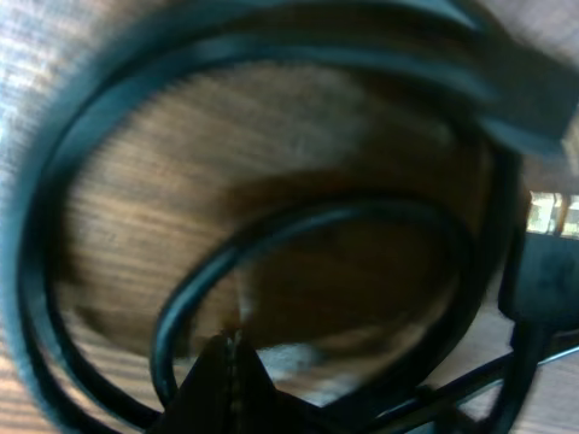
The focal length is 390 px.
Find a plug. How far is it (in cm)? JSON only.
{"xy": [560, 252], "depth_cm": 9.0}
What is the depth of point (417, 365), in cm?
11.4
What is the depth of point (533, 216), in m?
0.09
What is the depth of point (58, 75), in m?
0.06
